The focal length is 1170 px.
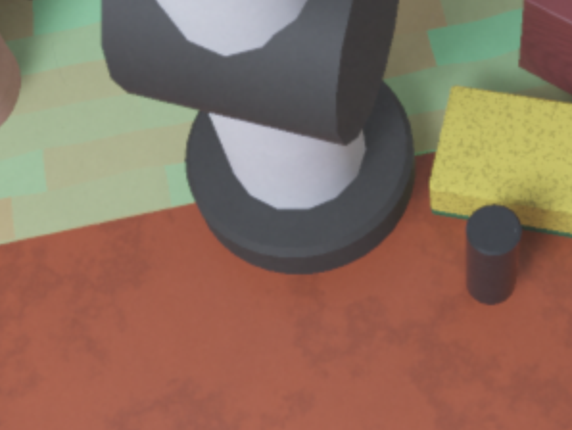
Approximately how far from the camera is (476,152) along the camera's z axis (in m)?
0.666

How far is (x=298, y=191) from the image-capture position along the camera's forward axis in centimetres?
64.8

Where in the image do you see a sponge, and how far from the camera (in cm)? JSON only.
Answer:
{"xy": [530, 162], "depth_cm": 65.8}

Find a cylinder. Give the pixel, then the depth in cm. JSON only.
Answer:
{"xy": [492, 254], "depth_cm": 59.6}

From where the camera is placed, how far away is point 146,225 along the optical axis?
71.8 cm

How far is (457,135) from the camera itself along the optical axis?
0.672 m
